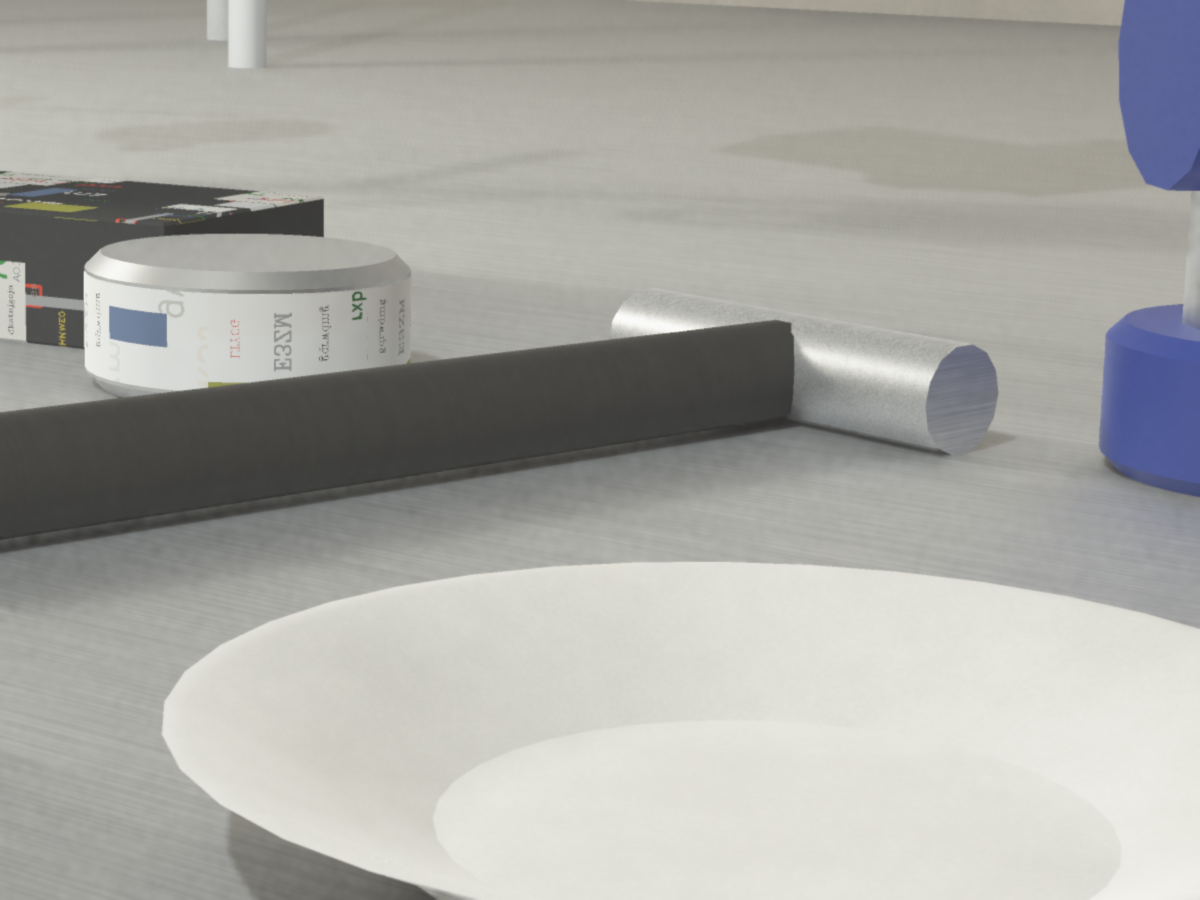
### How far is the can at column 241, row 310 from where the picture was taken in centimetres?
66.7

### How far is the hammer at column 489, row 411 from where the picture was taken in centimetres?
60.0

### How far is the surface at column 134, row 808 from where the picture was taken in centimetres?
38.1

### How far is the surface at column 737, row 328 from where the picture was taken in centimetres?
66.4

### How far is the surface at column 495, row 32 from where the picture was taken in centimetres?
263.9

